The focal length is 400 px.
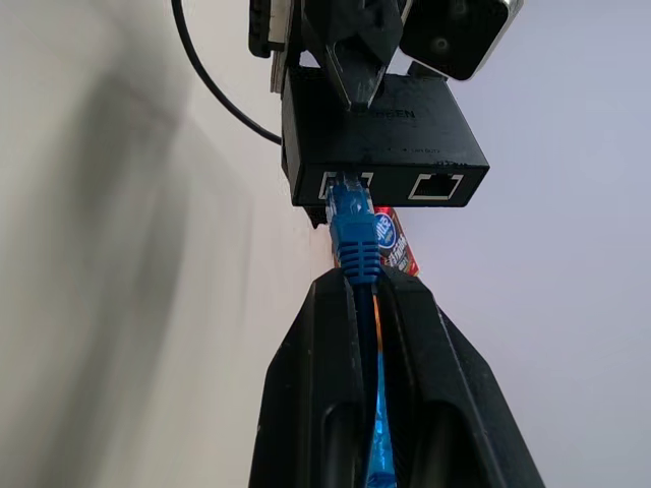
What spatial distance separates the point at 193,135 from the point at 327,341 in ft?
0.800

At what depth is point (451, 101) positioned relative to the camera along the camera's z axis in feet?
0.473

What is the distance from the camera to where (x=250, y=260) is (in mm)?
300

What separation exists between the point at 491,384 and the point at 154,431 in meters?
0.152

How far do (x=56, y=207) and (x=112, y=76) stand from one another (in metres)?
0.097

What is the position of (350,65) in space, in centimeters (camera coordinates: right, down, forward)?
(0.8, -4.7, 10.5)

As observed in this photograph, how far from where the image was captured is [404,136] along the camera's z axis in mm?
126

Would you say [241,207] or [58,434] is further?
[241,207]

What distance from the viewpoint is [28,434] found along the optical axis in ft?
0.402

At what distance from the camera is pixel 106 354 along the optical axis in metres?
0.156

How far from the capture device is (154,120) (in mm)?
239

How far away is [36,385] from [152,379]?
0.167 ft

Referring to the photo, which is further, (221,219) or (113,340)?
(221,219)

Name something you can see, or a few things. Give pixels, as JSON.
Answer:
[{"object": "thin bright-blue Ethernet cable", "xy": [355, 239]}]

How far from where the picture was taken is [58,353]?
138 mm

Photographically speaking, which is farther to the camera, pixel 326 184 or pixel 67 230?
pixel 67 230

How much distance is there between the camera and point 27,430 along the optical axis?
0.402ft

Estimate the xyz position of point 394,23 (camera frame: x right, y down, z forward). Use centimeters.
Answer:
(2.0, -5.8, 10.5)
